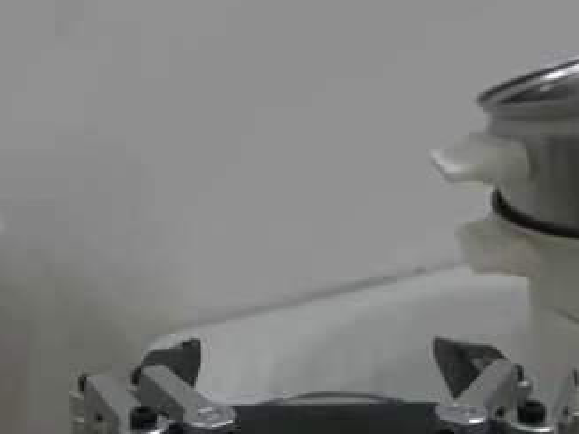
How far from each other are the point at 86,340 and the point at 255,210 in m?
0.295

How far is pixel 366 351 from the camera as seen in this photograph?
0.560 metres

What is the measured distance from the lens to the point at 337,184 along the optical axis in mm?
700

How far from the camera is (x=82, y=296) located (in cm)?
76.6

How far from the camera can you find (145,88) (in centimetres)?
69.1

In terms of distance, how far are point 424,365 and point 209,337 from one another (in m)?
0.283

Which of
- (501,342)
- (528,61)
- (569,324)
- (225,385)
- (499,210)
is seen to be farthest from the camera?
(528,61)

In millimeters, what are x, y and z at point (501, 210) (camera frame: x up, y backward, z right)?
(4, -375, 136)

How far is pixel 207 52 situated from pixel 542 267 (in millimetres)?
467

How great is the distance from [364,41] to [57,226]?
0.443 metres

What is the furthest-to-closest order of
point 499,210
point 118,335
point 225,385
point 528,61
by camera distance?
point 118,335, point 528,61, point 225,385, point 499,210

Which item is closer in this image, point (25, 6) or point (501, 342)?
point (501, 342)

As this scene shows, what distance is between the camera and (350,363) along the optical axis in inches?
21.47

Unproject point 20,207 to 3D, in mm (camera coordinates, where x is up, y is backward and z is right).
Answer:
(13, -743, -343)

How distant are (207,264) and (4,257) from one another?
271mm

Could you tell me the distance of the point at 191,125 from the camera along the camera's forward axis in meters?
0.697

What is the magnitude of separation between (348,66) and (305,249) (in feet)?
0.738

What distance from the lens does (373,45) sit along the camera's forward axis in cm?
65.6

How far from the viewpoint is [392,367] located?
519 millimetres

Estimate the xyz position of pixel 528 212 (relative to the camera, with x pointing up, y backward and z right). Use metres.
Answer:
(0.003, -0.344, 0.141)

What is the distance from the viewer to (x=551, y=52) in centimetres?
64.0

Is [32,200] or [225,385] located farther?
[32,200]

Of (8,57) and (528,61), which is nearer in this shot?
(528,61)
